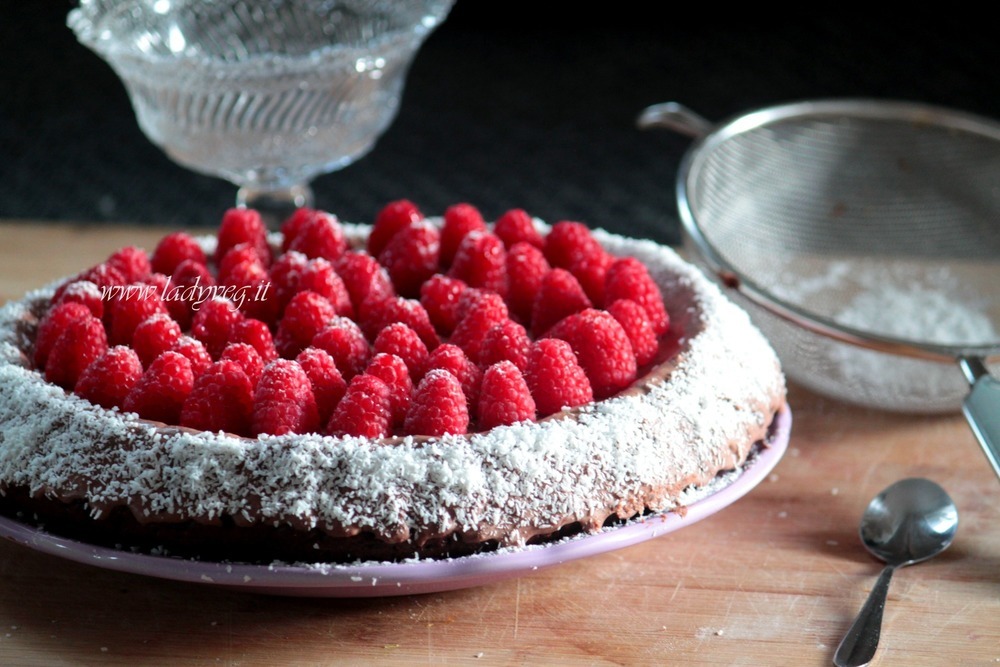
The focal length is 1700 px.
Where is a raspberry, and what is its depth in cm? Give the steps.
Location: (599, 349)
Edge pixels: (574, 313), (624, 387)
Span in pixels = sqrt((624 - 574)**2 + (387 - 313)**2) = 89 px
Physical span ~ 2.5 cm
Distance from the camera = focal length * physical span / span in pixels = 1700 * 2.5 / 89 = 47.8 cm
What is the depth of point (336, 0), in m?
0.667
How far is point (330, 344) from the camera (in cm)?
47.3
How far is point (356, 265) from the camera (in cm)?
51.0
